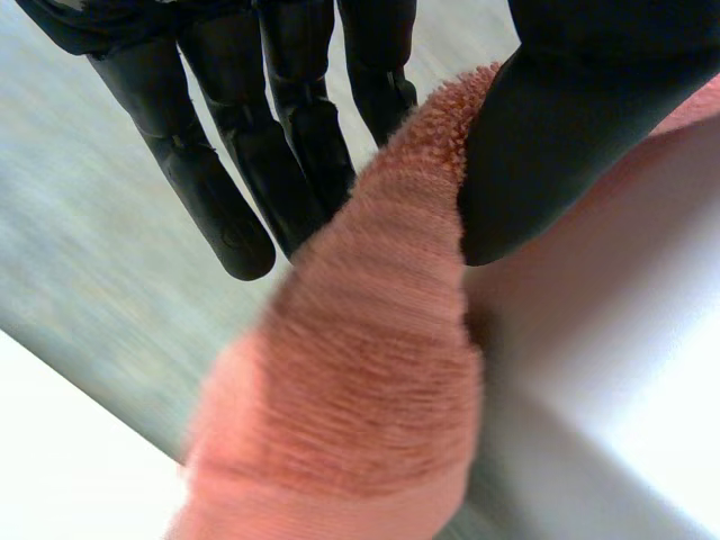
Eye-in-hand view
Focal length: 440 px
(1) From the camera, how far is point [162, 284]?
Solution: 48.9 cm
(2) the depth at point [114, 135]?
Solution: 45.6 cm
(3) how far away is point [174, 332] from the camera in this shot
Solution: 49.5 cm
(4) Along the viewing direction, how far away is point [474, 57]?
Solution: 55.0 cm
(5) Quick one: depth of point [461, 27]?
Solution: 53.9 cm
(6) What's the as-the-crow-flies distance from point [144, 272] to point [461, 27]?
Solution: 47.5 cm
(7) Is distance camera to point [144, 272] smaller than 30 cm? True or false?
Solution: false
